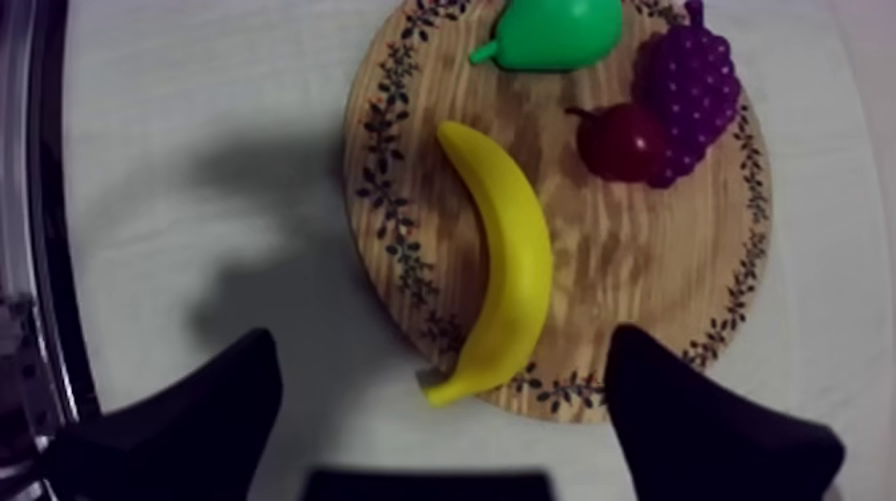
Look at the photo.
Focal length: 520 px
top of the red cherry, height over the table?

~4.6 centimetres

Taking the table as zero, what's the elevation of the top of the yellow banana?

~4.1 centimetres

